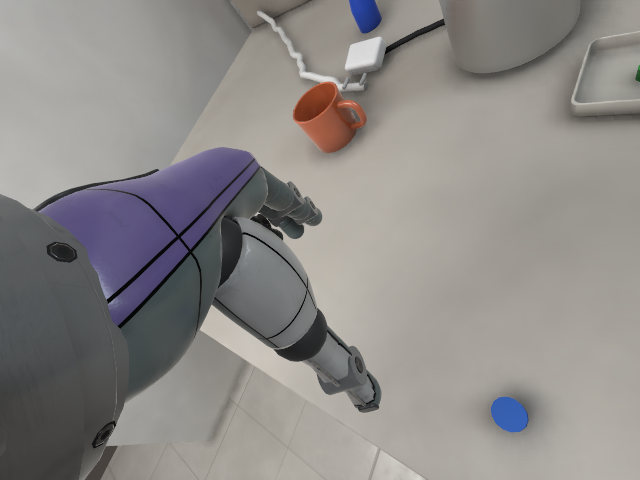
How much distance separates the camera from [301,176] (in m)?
0.581

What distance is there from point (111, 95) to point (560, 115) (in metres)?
1.171

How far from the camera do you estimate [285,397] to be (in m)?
1.350

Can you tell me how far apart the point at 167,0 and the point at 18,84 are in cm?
55.0

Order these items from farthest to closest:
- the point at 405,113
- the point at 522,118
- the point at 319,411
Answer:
the point at 319,411 > the point at 405,113 > the point at 522,118

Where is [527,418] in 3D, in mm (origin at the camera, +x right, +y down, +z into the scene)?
(168, 144, 248)

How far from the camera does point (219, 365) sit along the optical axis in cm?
143.9

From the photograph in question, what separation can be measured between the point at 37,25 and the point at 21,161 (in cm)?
36.9

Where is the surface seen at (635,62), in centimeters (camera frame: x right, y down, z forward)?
(35.0, -19.7, 34.0)

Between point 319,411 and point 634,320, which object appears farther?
point 319,411

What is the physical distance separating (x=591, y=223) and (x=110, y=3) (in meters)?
1.317

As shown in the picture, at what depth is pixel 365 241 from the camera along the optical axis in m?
0.435

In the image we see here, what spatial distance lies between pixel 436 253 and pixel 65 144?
1.086m

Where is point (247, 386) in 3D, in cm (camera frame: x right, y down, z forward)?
(-35.2, 71.0, 148.7)

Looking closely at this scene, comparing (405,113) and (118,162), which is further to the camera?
(118,162)

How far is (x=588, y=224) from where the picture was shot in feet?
0.984

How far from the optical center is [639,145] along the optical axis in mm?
306

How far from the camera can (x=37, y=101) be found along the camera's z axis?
0.851 meters

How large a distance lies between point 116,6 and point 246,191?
49.45 inches

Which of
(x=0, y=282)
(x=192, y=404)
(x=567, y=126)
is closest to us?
(x=0, y=282)

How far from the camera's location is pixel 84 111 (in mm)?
931

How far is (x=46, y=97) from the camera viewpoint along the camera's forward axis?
2.832 feet

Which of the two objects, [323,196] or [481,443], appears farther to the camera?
[323,196]
